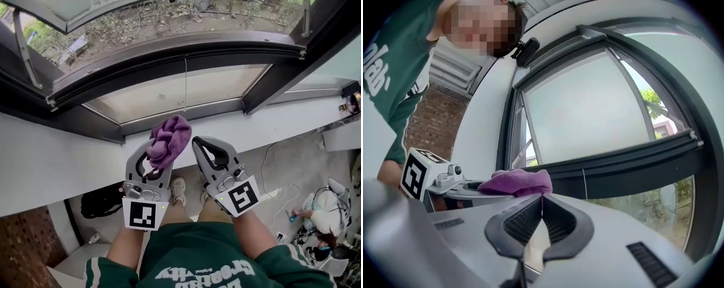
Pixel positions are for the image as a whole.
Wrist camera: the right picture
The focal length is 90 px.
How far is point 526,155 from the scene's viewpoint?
662 millimetres

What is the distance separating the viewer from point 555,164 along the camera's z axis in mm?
296

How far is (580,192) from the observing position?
24.1 centimetres

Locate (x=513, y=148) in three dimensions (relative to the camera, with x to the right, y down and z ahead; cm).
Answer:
(-18.9, 2.3, 54.6)

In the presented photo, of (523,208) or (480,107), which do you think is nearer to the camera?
(523,208)

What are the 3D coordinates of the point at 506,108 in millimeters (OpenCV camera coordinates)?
(-279, -271, 626)

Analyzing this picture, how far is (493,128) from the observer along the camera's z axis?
533 millimetres

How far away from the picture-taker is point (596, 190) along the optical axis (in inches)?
8.62

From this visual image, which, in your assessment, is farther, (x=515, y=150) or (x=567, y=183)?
(x=515, y=150)

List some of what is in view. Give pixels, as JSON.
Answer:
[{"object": "cloth", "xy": [517, 182]}]

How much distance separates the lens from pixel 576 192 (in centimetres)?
24.8

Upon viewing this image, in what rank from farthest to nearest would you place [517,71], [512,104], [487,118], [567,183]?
[517,71] > [512,104] > [487,118] > [567,183]

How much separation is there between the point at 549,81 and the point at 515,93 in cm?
30.4

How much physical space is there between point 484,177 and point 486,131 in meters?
0.267

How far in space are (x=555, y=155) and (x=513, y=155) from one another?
27.5cm

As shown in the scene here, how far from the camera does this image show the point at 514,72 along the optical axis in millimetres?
857

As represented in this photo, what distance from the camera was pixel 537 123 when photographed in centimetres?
70.9

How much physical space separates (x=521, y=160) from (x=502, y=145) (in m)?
0.169
